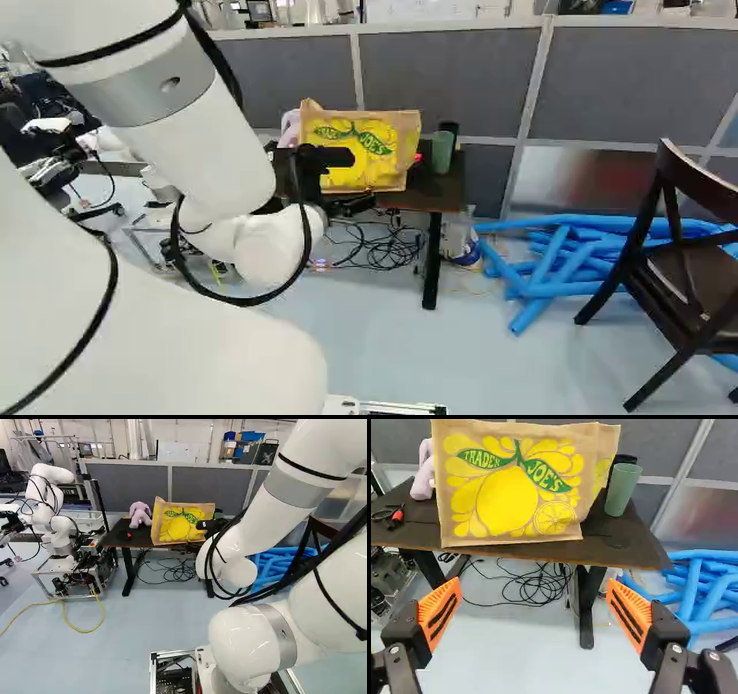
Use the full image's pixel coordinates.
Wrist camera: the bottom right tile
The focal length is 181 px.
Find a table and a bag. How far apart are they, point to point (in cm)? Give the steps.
Table: at (626, 555), depth ≈ 53.3 cm
Bag: at (512, 501), depth ≈ 51.3 cm
Difference across the image ≈ 36.4 cm
Depth difference = 53.3 − 51.3 = 2.0 cm
Straight-line distance = √(difference across the image² + depth difference²) = √(36.4² + 2.0²) = 36.5 cm
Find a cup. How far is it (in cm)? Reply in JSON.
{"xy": [622, 489], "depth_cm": 63.2}
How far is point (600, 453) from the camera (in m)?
0.455
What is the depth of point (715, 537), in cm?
115.7
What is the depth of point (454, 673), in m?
0.834
